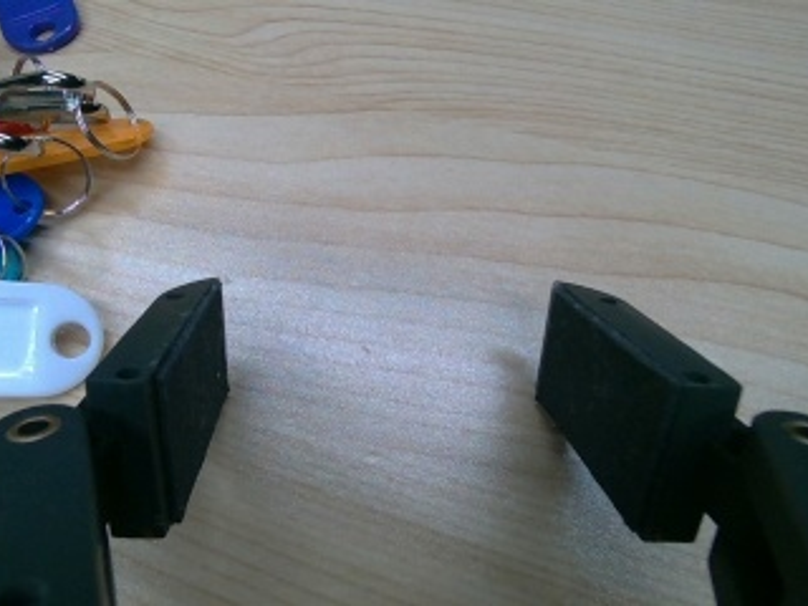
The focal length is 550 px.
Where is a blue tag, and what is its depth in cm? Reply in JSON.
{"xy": [26, 31], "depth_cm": 15.2}
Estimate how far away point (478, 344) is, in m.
0.114
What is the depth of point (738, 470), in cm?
6.1
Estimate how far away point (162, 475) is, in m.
0.068
